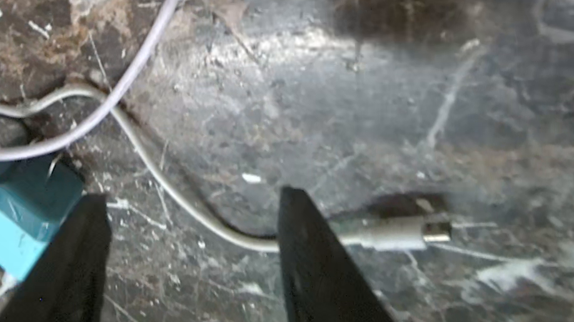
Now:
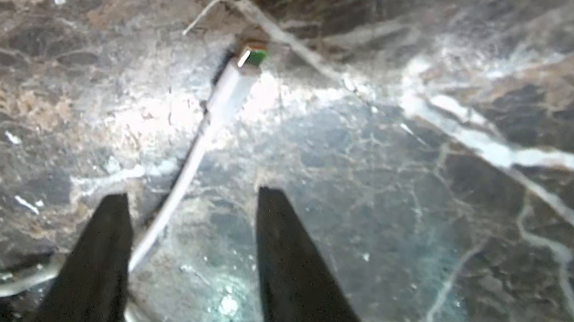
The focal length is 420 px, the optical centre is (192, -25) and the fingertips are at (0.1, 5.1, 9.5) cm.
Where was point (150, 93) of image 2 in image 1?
out of view
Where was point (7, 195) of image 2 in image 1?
[22, 20]
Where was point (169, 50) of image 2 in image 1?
out of view
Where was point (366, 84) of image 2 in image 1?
out of view
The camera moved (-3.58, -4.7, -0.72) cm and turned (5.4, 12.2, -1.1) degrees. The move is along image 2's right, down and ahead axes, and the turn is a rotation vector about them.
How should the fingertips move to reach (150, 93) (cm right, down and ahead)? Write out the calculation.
Same point in image 1: out of view, so can't triangulate
Depth ≈ 13.5 cm
Right of the camera ≈ -1.4 cm
Down from the camera ≈ 3.6 cm
From the fingertips = (right, down, depth) − fingertips = (-1.4, 3.6, 13.5) − (0.1, 5.1, 9.5) = (-1.5, -1.5, 4.0) cm
Between the fingers? no
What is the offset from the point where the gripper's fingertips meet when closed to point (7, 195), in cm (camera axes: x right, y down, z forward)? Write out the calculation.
Same point in image 1: (22, 20)
Lens distortion: small, but non-square pixels can throw off triangulation
Depth ≈ 16.1 cm
Right of the camera ≈ -7.1 cm
Down from the camera ≈ 7.9 cm
From the fingertips = (right, down, depth) − fingertips = (-7.1, 7.9, 16.1) − (0.1, 5.1, 9.5) = (-7.2, 2.8, 6.6) cm
Between the fingers? no
